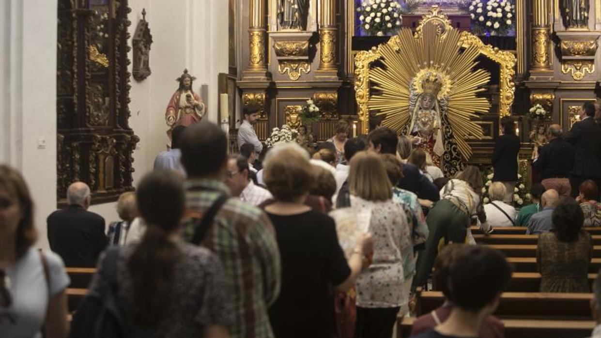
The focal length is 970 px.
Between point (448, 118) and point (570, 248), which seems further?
point (448, 118)

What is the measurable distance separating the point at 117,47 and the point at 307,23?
6.36 meters

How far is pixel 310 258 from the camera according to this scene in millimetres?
4188

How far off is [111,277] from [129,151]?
10833 mm

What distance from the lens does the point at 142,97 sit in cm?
1470

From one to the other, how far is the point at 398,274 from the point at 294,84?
1360 cm

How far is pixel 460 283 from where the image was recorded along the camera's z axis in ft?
10.9

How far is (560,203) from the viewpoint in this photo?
6.38 meters

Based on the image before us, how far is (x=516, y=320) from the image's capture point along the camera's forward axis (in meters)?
5.43

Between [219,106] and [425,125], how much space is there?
3.54 metres

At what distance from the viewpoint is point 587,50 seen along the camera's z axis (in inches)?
729

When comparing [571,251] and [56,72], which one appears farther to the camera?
[56,72]

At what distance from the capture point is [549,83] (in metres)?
18.5

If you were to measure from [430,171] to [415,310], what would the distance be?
145 inches

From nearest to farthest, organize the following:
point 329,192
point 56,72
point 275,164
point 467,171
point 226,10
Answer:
point 275,164 → point 329,192 → point 467,171 → point 56,72 → point 226,10

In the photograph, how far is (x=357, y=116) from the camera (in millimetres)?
18547

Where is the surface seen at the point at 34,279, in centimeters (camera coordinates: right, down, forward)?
(-92, 38, 333)

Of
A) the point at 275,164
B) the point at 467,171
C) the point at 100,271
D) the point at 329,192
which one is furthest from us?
the point at 467,171

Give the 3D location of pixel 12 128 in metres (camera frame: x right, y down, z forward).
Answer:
(-2.89, -0.41, 9.71)

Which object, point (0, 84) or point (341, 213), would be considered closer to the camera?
point (341, 213)

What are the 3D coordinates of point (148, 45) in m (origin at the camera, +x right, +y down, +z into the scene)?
(-2.30, -1.87, 14.66)

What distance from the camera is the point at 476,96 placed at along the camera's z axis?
18.5 m

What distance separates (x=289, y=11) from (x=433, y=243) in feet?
38.1
